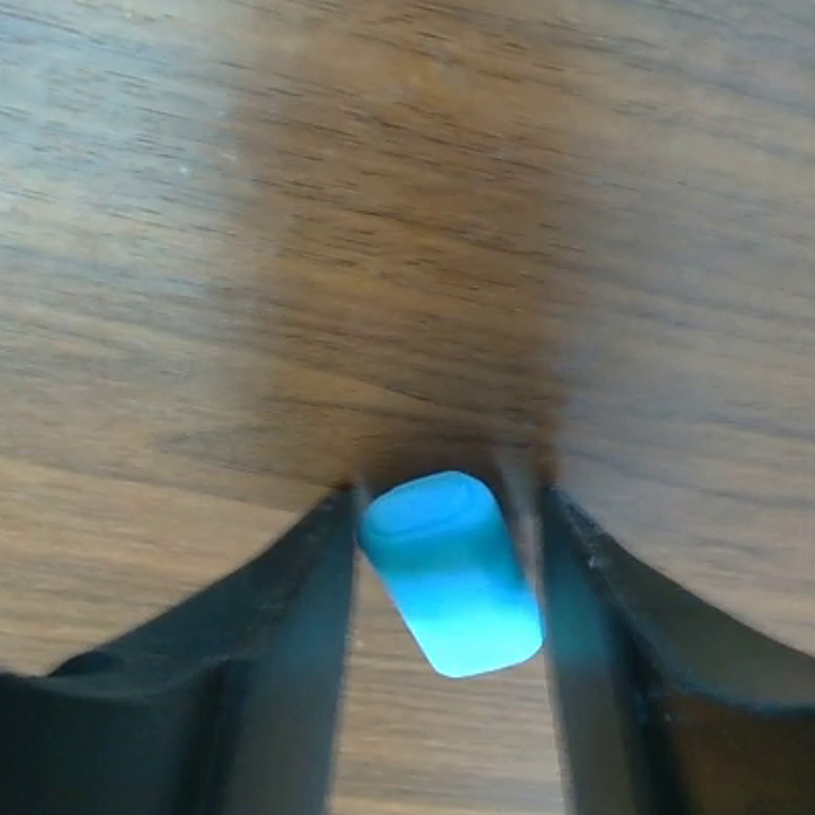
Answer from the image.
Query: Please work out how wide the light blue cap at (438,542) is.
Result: 0.9 inches.
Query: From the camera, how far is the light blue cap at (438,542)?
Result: 5.3 inches.
